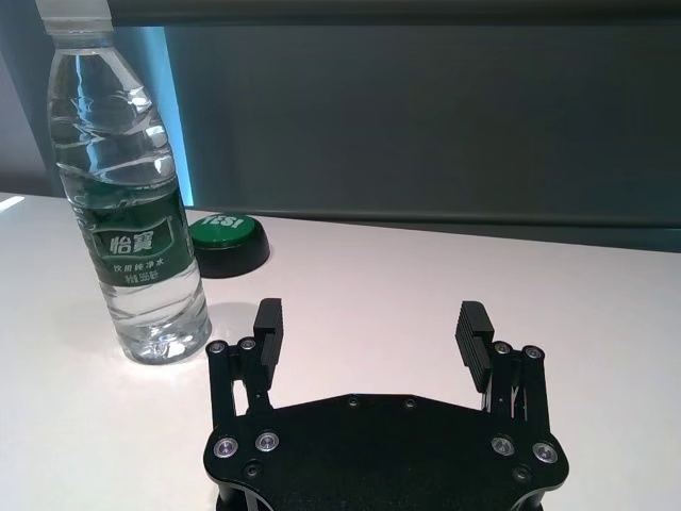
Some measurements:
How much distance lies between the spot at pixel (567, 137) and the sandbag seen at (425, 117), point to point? not in this picture
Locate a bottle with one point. (128, 212)
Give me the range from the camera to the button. 389 millimeters
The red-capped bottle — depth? no red-capped bottle in this image
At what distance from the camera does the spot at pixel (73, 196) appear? 237 millimeters
